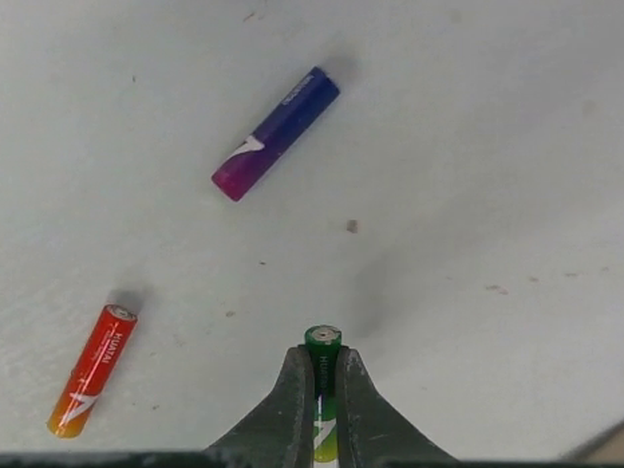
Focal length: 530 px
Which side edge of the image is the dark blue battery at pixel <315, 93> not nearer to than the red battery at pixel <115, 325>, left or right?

left

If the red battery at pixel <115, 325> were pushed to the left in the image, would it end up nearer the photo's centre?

no

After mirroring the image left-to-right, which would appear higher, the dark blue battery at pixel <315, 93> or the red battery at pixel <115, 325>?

the dark blue battery

